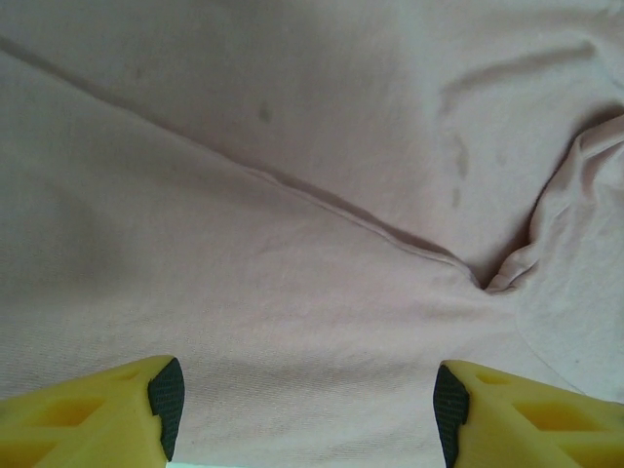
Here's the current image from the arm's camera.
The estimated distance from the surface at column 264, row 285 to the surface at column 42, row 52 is 3.8in.
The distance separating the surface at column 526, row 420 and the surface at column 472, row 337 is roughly 6.0in.
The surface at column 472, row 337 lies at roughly 8.0in from the camera.
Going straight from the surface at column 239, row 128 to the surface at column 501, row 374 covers 4.0in.
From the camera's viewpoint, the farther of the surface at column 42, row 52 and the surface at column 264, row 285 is the surface at column 264, row 285.
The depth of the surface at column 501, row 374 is 3.2in.
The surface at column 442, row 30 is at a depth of 5.9in.
